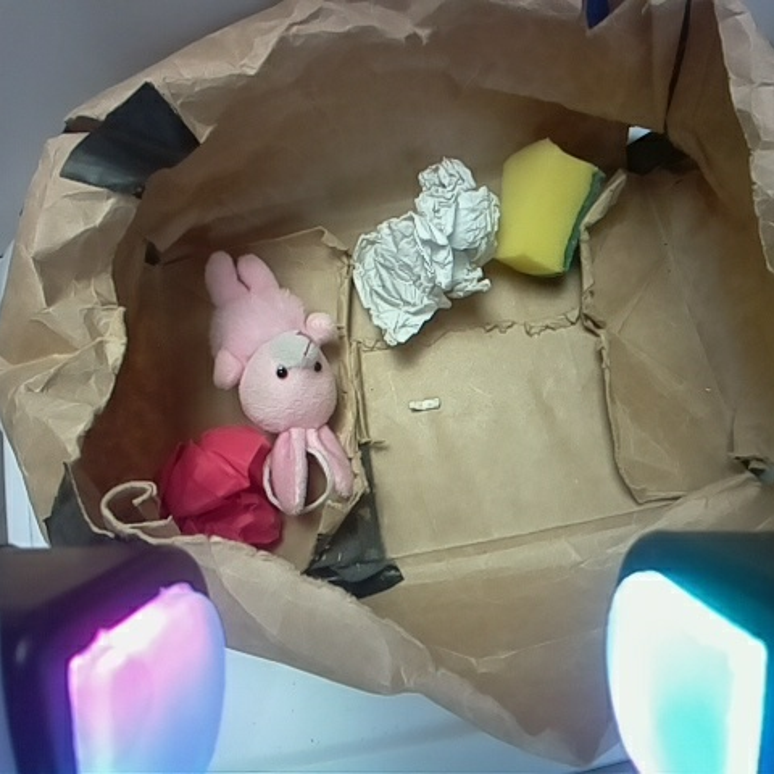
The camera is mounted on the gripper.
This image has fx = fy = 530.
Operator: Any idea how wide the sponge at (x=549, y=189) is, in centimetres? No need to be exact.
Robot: 4
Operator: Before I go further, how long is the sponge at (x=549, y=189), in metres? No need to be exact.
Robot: 0.05
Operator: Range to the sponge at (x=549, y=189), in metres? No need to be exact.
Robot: 0.22
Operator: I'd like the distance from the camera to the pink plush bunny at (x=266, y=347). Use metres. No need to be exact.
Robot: 0.20
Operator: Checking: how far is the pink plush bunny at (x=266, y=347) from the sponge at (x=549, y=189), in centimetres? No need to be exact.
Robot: 13
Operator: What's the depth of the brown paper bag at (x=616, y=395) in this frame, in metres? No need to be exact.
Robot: 0.23
